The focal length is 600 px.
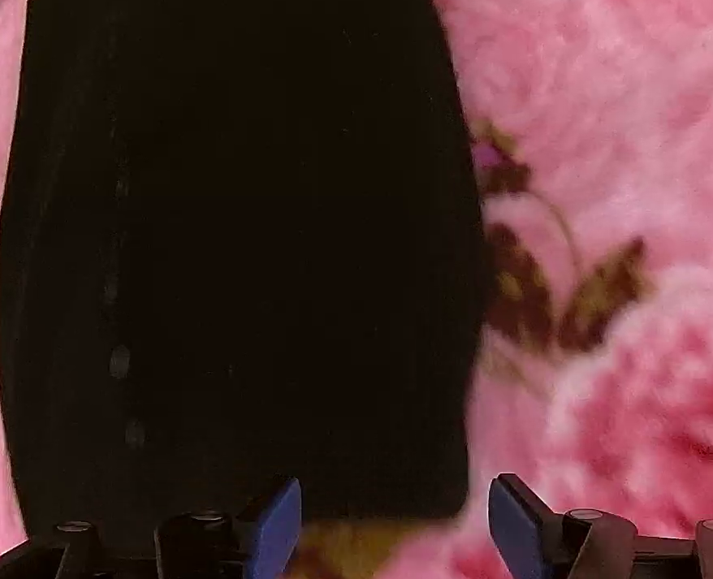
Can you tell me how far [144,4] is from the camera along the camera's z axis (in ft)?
1.170

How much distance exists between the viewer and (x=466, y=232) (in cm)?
19.9

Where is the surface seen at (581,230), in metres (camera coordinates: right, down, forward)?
(0.070, -0.019, 0.179)

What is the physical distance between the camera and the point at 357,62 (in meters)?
0.237

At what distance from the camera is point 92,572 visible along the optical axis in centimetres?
7.5

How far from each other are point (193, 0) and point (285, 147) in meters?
0.152

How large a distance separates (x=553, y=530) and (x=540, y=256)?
112 millimetres

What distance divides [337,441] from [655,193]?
13.4 centimetres

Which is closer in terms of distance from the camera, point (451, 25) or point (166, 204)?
point (451, 25)

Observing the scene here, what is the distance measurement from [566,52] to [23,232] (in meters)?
0.351

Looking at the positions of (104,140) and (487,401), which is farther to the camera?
(104,140)

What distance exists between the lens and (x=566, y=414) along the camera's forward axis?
16.7 cm

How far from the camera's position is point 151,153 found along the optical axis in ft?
0.974

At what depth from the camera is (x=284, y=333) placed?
0.225 metres

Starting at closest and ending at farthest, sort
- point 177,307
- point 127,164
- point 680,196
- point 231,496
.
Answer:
point 680,196 → point 231,496 → point 177,307 → point 127,164

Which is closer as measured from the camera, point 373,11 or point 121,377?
point 373,11

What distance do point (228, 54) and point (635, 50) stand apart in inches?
7.54

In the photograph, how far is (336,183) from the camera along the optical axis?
0.227m

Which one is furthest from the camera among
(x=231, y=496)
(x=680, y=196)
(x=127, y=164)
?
(x=127, y=164)

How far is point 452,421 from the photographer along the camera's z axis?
0.611 ft

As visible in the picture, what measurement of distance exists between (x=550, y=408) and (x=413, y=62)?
0.140 m

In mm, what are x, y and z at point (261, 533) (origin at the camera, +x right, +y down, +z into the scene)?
(-16, 39, 91)

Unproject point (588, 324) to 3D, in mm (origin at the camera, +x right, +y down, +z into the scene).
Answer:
(69, 10, 171)
